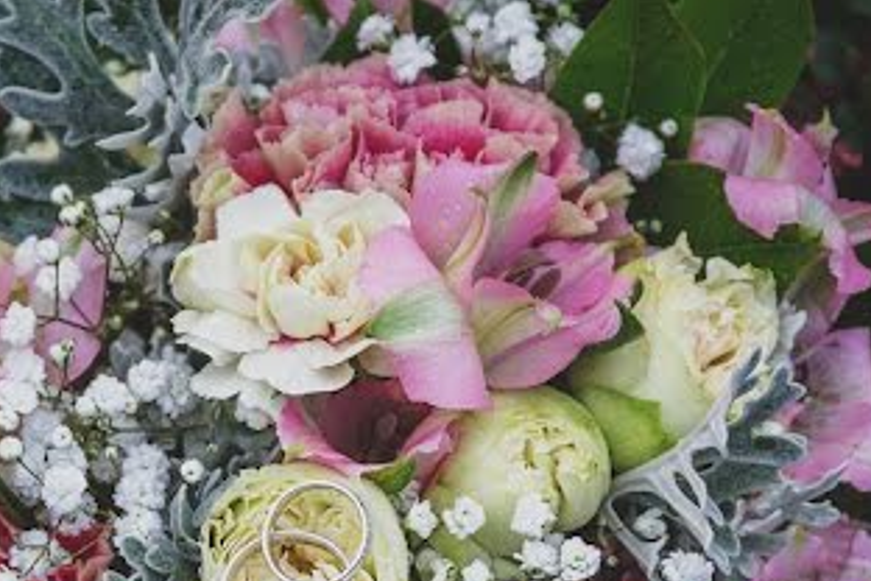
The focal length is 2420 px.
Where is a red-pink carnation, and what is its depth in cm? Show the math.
Position in the image: (397, 138)
Opposite edges: (213, 127), (579, 149)
Apparent size = √((579 − 213)² + (149 − 127)²) = 367 px
Actual size ≈ 6.8 cm
Distance from the camera = focal length × actual size / apparent size = 2420 × 6.8 / 367 = 44.8 cm
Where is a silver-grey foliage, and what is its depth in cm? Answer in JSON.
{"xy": [127, 40], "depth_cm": 48.1}
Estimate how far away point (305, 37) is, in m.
0.49
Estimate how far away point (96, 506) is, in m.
0.45
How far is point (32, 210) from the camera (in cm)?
48.3
